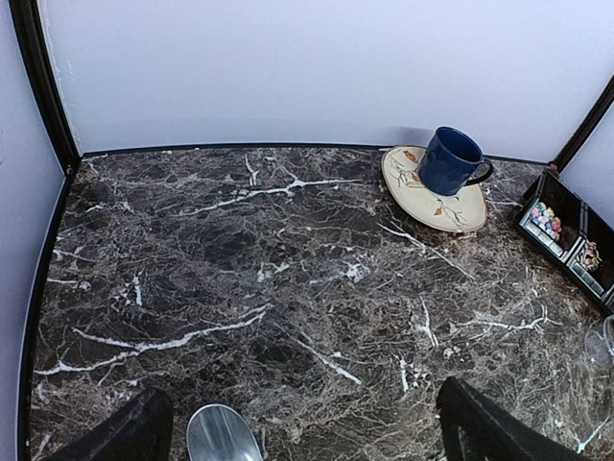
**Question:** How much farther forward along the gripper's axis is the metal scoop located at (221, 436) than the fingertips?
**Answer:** ~77 millimetres.

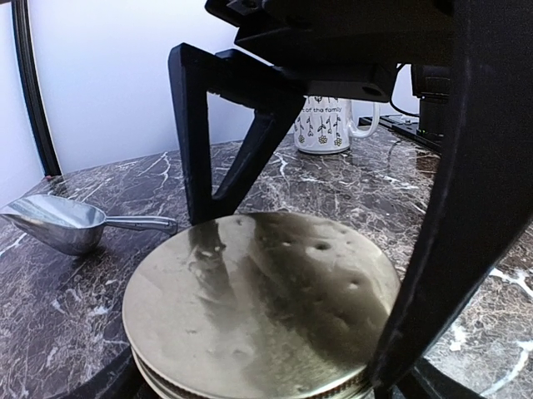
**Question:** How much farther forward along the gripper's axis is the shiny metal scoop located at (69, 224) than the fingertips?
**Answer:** ~108 millimetres.

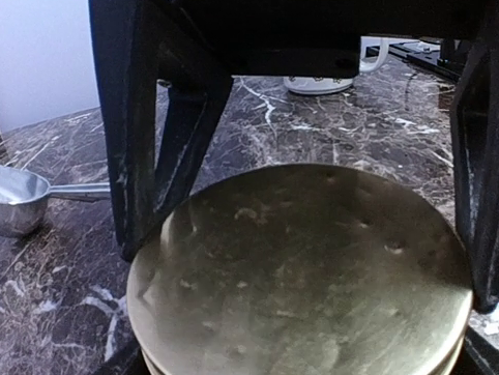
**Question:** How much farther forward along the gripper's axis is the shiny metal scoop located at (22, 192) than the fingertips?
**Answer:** ~109 millimetres.

